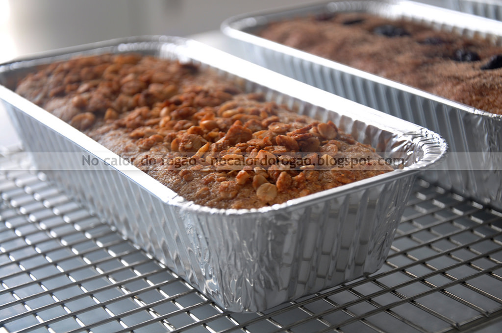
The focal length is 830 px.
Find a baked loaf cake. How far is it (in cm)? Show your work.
Location: (196, 129)
Opposite edges: (25, 78), (389, 168)
Apparent span = sqrt((389 - 25)**2 + (168 - 78)**2) = 375 px
Real span ~ 14.5 cm
Depth = focal length * real span / apparent span = 830 * 14.5 / 375 = 32.1 cm
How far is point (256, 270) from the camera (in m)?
0.26
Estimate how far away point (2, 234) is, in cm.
33.2
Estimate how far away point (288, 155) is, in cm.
29.5
